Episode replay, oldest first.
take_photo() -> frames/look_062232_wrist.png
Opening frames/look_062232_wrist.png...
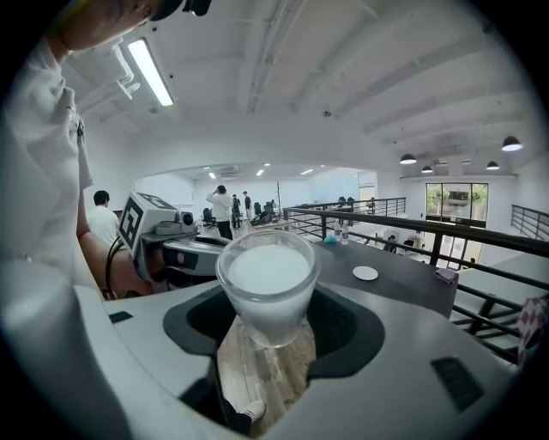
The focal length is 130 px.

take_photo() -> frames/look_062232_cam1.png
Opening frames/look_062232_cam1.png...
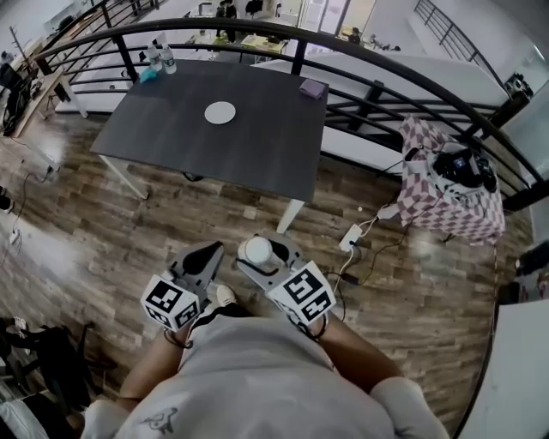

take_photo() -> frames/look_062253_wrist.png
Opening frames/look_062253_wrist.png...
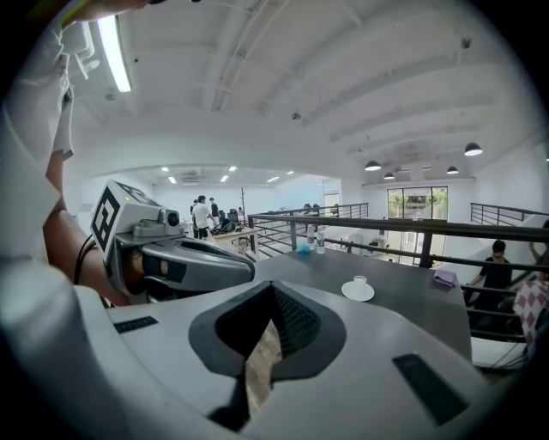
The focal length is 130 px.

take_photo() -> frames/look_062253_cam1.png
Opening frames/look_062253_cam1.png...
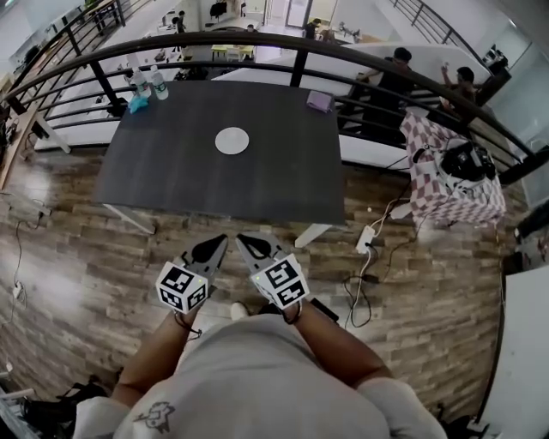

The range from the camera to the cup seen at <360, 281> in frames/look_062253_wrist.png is 50 centimeters.
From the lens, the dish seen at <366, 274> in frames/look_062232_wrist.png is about 66 centimeters away.
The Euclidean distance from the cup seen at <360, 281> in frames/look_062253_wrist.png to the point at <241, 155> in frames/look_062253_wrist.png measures 315 centimeters.
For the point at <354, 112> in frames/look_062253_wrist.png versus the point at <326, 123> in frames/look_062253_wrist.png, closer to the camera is the point at <354, 112> in frames/look_062253_wrist.png.
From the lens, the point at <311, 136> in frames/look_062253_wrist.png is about 384 centimeters away.
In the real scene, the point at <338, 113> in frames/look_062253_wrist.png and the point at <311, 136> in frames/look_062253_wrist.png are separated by 118 centimeters, point to point.
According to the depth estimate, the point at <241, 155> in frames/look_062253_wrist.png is 282 centimeters from the camera.
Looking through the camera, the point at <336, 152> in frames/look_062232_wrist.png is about 361 centimeters away.
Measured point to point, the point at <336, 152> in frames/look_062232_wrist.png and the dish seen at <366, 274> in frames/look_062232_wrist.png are 408 centimeters apart.
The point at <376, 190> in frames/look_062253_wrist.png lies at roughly 619 centimeters from the camera.
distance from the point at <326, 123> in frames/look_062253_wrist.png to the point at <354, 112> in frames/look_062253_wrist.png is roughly 96 centimeters
